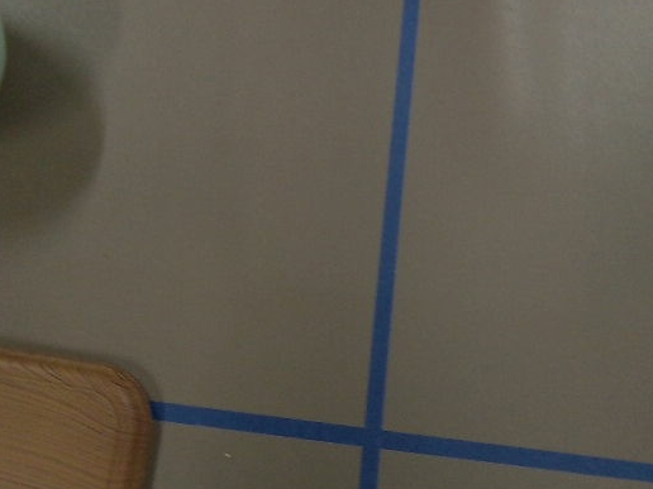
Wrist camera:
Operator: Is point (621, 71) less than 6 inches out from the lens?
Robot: no
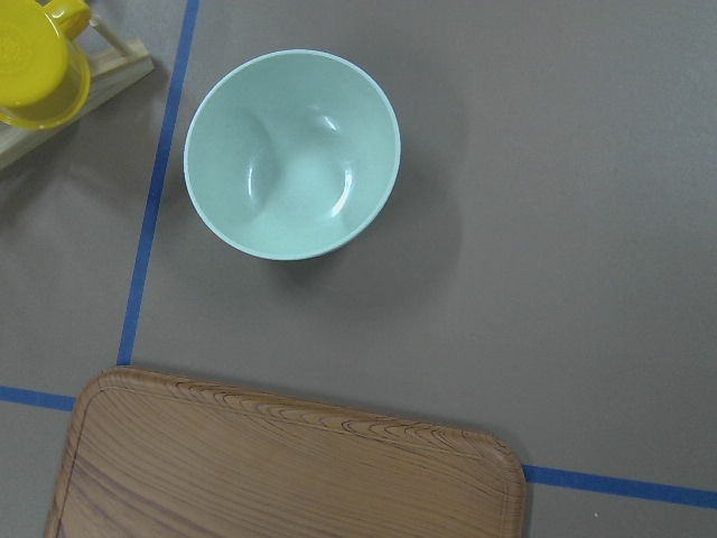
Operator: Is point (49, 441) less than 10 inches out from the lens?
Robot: no
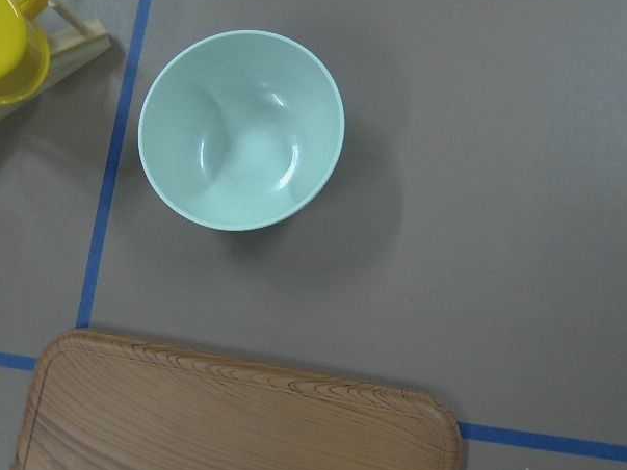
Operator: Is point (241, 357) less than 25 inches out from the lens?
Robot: yes
